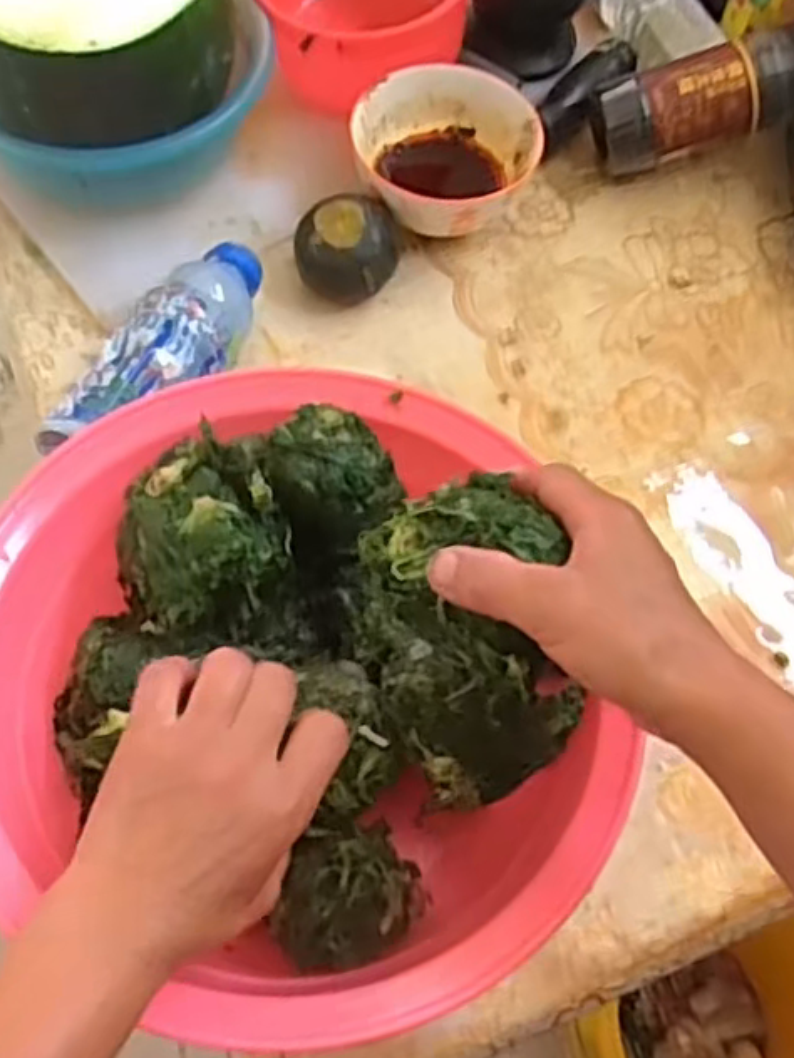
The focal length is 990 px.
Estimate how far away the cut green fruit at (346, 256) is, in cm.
68.0
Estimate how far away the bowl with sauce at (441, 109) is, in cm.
70.3
